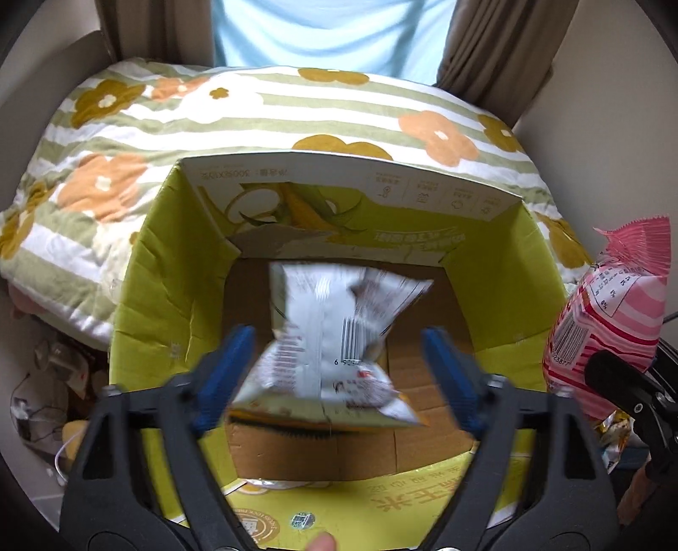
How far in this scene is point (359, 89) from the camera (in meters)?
0.77

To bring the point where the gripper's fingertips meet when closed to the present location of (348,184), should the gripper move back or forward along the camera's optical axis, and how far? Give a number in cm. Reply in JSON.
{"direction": "forward", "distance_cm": 6.0}

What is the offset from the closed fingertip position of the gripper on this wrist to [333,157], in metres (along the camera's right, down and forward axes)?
(-0.004, -0.108, 0.041)

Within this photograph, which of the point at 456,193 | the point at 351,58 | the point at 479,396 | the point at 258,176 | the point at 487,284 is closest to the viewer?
the point at 479,396

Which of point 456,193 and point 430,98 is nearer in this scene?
point 456,193

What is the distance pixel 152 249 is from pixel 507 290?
0.30 m

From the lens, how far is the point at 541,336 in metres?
0.17

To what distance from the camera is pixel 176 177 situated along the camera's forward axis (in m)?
0.15

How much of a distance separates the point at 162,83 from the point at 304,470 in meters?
1.18

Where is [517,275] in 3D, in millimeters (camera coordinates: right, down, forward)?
(171, 14, 207)

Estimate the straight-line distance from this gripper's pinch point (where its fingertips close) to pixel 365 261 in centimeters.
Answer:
14.9

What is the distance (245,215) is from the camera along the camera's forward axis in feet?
0.68

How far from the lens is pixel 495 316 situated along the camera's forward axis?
0.23 meters

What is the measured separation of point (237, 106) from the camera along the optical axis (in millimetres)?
644

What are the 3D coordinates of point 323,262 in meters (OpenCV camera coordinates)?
(-0.017, 0.001, 0.273)

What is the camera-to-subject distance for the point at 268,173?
17.5 cm

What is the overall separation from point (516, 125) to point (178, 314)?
157.7cm

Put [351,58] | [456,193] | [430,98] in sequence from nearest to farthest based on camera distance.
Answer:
[456,193]
[430,98]
[351,58]

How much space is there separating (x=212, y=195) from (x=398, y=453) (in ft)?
0.91

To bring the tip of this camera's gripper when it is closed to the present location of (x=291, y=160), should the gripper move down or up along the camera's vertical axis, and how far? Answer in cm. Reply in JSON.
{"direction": "up", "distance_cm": 10.5}

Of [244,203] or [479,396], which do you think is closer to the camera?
[479,396]

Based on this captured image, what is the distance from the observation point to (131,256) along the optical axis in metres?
0.12

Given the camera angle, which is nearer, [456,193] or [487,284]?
[456,193]

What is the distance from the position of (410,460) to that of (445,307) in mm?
167

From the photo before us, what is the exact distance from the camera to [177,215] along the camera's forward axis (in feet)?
0.52

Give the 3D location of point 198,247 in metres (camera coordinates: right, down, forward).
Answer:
(-0.118, -0.012, 0.195)

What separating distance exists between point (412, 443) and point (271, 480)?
13.3 centimetres
